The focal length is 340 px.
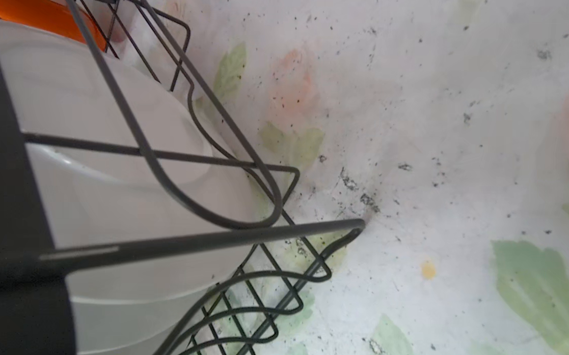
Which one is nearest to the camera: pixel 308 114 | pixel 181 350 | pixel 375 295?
pixel 375 295

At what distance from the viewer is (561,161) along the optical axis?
0.419 ft

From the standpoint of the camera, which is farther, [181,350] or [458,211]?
[181,350]

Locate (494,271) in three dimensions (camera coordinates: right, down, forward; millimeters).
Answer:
(92, 39, 142)

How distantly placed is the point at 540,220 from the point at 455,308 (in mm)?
52

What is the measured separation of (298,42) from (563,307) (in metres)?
0.185

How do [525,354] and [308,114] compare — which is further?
[308,114]

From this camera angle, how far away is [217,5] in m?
0.267

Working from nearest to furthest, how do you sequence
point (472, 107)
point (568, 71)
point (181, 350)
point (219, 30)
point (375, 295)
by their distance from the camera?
point (568, 71)
point (472, 107)
point (375, 295)
point (219, 30)
point (181, 350)

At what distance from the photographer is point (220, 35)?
10.43 inches

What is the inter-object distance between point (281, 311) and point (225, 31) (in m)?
0.190

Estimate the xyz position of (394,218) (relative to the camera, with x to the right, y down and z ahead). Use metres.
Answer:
(0.057, 0.021, 0.173)

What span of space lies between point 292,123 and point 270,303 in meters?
0.114

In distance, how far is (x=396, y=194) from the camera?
0.172m

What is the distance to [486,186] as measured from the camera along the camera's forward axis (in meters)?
0.145

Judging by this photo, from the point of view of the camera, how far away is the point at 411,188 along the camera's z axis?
0.167m

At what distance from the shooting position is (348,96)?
19.2 cm

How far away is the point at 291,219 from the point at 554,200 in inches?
5.37

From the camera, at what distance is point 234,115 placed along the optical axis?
0.255m

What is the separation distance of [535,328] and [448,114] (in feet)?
0.305

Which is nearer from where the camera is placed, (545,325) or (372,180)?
(545,325)

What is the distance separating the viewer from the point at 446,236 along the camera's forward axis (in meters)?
0.156

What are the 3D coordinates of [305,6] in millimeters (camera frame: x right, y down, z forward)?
(14, -95, 212)
